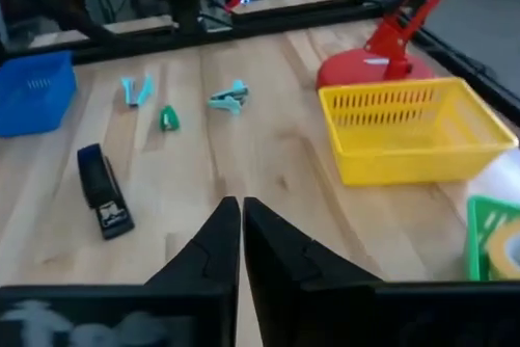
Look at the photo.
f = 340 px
Should a gripper that must stay clear of the yellow tape roll located at (518, 243) avoid moving right from the stapler located at (103, 192), as seen by the camera?
(1) yes
(2) no
1
Nudge the stapler located at (103, 192) a little rightward in the picture: are the yellow tape roll located at (518, 243) and the stapler located at (103, 192) then further apart or closer together?
(1) further apart
(2) closer together
2
Is the yellow bin located at (416, 130) less or more of a hazard to an arm working on the left side of the view than to one on the right?
(1) more
(2) less
2
